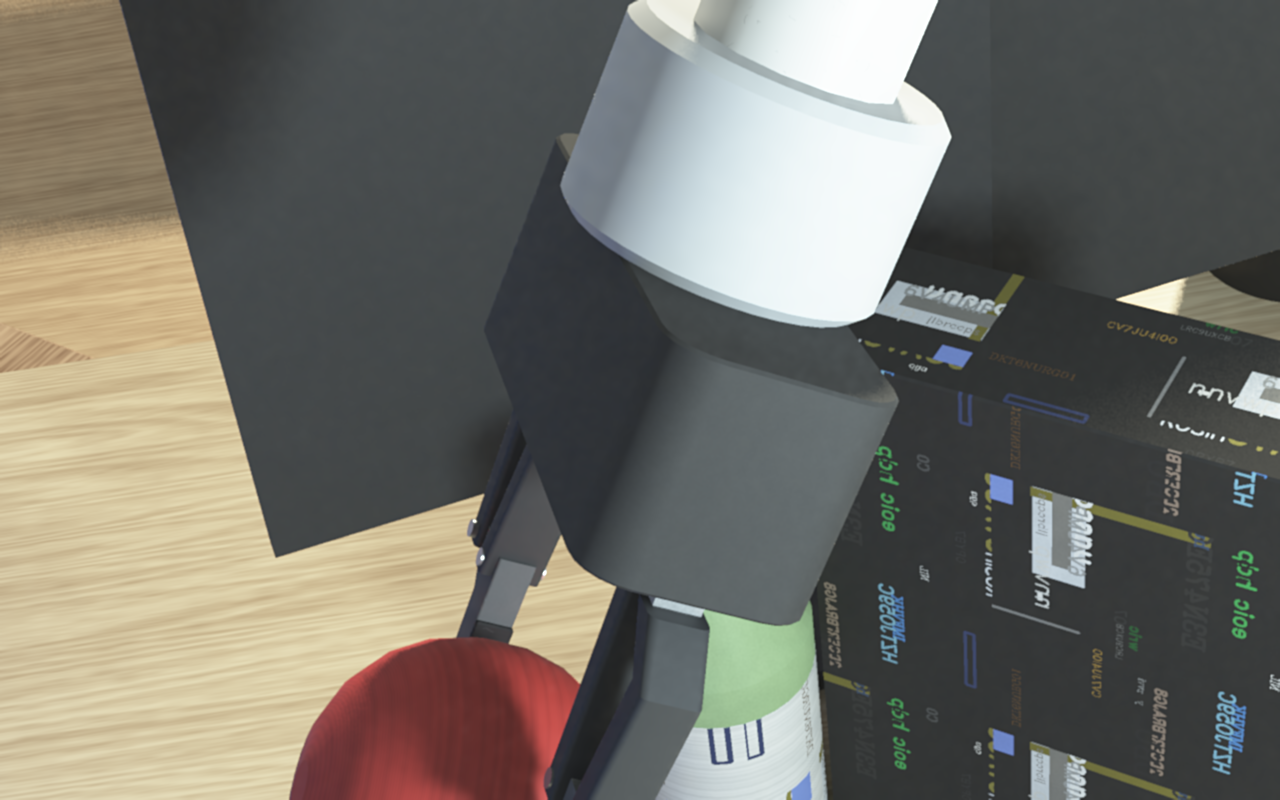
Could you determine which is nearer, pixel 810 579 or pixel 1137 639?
pixel 810 579

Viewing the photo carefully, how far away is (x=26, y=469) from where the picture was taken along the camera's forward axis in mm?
1057

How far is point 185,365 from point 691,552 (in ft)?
2.24

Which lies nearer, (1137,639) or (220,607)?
(1137,639)

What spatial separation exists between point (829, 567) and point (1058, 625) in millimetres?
79

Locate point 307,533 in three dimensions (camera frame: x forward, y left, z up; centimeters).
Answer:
(88.5, 12.3, -4.9)

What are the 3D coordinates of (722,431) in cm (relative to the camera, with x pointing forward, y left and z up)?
(44.8, -1.5, -0.6)

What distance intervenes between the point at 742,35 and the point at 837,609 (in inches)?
13.59

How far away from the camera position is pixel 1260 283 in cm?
105.5

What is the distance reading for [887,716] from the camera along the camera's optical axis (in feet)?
2.64

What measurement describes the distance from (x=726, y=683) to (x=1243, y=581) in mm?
168

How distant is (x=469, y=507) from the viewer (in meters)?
1.01

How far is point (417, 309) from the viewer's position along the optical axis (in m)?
0.84

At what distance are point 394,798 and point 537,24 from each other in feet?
1.14

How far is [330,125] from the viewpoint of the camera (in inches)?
30.89

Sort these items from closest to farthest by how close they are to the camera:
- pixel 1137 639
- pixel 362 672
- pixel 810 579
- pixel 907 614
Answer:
pixel 810 579 → pixel 362 672 → pixel 1137 639 → pixel 907 614

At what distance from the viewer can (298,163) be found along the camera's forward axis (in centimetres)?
78.9

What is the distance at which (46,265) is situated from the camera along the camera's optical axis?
8.896 feet

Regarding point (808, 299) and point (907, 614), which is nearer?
point (808, 299)

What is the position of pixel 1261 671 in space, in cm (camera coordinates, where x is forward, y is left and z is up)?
(70.1, -18.2, -7.9)

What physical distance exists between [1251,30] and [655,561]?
20.36 inches

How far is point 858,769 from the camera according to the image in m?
0.83

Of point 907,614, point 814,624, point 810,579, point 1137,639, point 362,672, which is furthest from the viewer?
point 814,624
